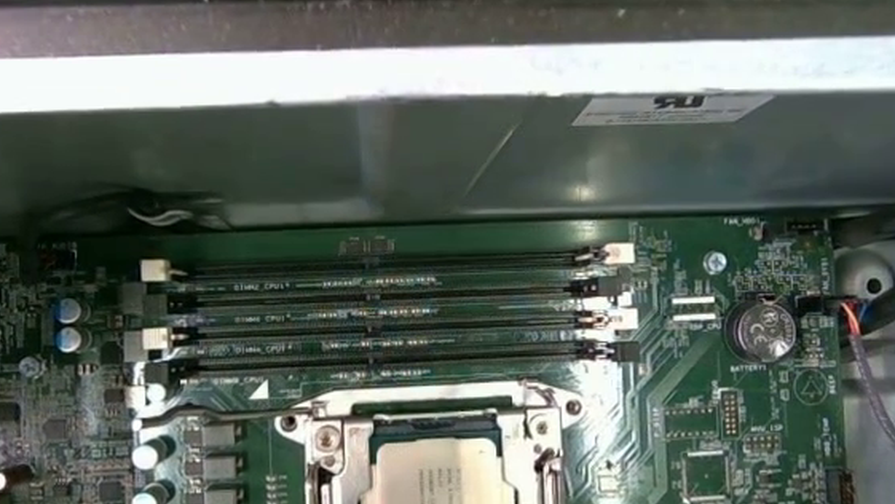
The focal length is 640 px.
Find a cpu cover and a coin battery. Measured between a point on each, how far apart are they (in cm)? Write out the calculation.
Cpu cover: pixel (436, 417), depth ≈ 20.6 cm
Coin battery: pixel (764, 330), depth ≈ 21.0 cm
Offset in the image plane ≈ 11.4 cm
Depth offset = 21.0 - 20.6 = 0.4 cm
Straight-line distance = √(offset in the image plane² + depth offset²) = √(11.4² + 0.4²) = 11.4 cm
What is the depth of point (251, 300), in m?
0.21
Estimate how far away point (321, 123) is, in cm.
11.6
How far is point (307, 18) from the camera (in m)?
0.06
